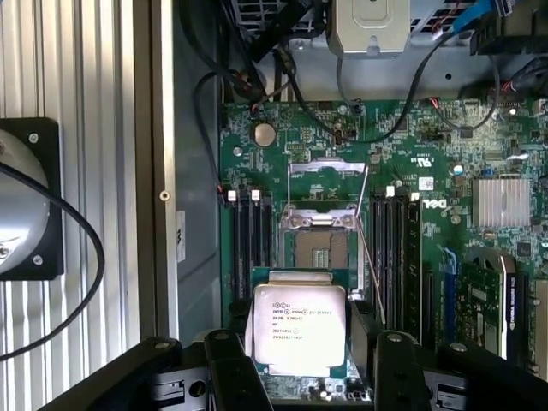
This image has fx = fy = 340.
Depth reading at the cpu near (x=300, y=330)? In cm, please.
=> 14.0 cm
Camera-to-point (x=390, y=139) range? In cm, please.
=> 30.2 cm
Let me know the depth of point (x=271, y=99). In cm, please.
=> 31.9 cm
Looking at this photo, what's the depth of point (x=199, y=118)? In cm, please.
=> 23.6 cm
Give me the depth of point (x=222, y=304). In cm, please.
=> 31.1 cm
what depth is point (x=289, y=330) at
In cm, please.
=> 14.0 cm
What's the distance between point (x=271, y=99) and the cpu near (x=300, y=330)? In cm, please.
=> 23.6 cm
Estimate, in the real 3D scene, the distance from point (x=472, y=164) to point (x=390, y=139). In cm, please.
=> 7.6 cm
